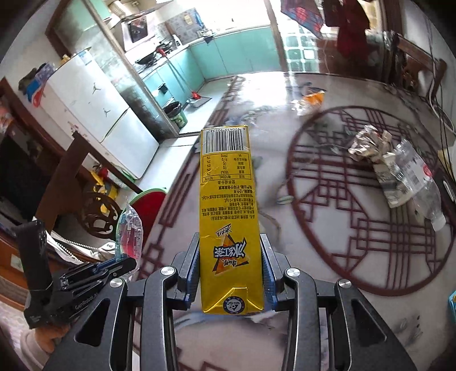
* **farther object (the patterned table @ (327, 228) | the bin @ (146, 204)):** bin
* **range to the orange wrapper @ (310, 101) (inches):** 13.3
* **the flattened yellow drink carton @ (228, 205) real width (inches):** 1.4
